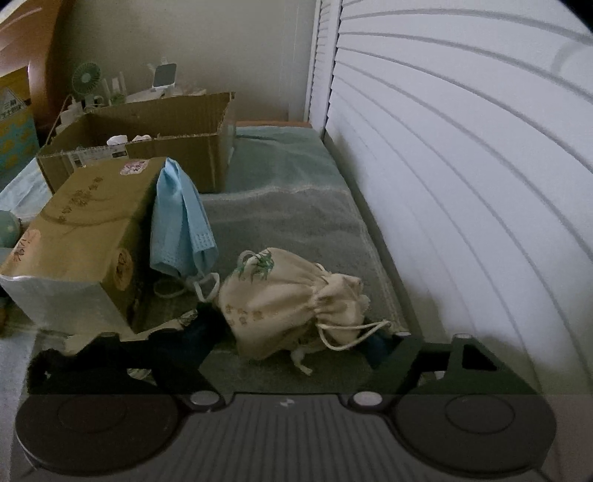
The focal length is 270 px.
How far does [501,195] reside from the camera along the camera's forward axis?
103 mm

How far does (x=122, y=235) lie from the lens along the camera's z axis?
0.133m

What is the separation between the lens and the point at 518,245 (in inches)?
3.68

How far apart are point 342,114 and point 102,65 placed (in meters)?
0.928

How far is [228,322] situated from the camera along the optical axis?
120 mm

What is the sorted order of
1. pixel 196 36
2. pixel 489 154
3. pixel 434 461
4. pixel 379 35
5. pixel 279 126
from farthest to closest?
pixel 196 36
pixel 279 126
pixel 379 35
pixel 489 154
pixel 434 461

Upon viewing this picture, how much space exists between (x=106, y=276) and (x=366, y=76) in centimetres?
30.9

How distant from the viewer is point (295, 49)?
0.717 metres

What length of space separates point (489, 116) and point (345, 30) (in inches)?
12.80

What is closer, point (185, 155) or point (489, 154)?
point (489, 154)

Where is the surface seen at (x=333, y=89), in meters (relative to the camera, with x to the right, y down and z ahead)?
(0.072, -0.265, 0.385)

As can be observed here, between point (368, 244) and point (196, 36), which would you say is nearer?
point (368, 244)

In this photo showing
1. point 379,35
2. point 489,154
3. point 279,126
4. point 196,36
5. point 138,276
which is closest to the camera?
point 489,154

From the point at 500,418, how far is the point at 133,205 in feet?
0.628

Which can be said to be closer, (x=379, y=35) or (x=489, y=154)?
(x=489, y=154)

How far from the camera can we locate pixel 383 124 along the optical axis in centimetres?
23.0

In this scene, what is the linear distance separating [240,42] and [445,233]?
2.956 feet

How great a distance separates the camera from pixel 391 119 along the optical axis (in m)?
0.214

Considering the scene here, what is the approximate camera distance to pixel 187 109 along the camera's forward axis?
312 millimetres

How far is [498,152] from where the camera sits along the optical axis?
0.101 meters

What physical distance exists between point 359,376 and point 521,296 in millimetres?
97

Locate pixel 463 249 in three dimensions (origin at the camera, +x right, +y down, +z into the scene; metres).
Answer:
(0.100, -0.003, 0.136)

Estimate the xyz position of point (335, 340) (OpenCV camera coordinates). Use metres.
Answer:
(0.020, 0.037, 0.115)
